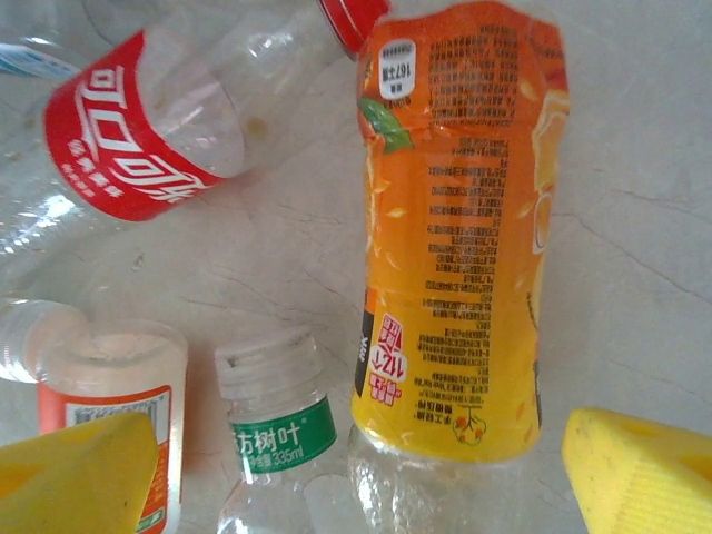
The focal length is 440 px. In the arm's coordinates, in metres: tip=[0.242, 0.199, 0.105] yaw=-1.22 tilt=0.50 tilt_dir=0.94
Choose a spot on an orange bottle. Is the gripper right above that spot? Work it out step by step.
Orange bottle: at (456, 221)
Spot straight below the gripper: (392, 383)
Gap right in the picture ≈ 0.019 m
Gap up in the picture ≈ 0.045 m
Picture right, in the arm's axes = (cos(yaw), sin(yaw)) = (cos(-1.22), sin(-1.22)) = (0.344, -0.939)
Picture up, in the arm's axes = (-sin(yaw), cos(yaw)) = (0.939, 0.344)
Move = gap right * picture right + gap up * picture up = 0.019 * (0.344, -0.939) + 0.045 * (0.939, 0.344) = (0.049, -0.002) m
Goal = tip + move = (0.242, 0.199) + (0.049, -0.002) = (0.291, 0.197) m
Length of the move = sqrt(0.049^2 + (-0.002)^2) = 0.049 m
Lined up (within 0.02 m)? 0.049 >= 0.02, so no
